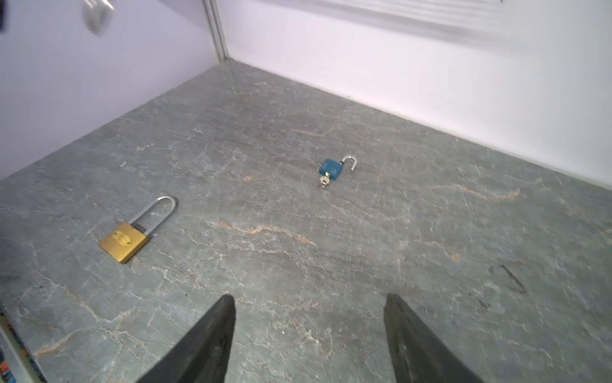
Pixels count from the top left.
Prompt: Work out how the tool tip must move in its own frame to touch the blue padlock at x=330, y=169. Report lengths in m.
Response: 0.047 metres to the right / 0.082 metres down / 0.334 metres forward

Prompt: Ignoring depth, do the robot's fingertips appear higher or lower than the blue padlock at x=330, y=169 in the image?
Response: lower

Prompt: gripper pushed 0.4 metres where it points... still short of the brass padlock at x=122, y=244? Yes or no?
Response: no

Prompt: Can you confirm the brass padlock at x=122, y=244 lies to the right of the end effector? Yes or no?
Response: no

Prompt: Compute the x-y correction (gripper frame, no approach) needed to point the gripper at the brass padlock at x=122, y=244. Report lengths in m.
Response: 0.287 metres to the left / 0.140 metres down

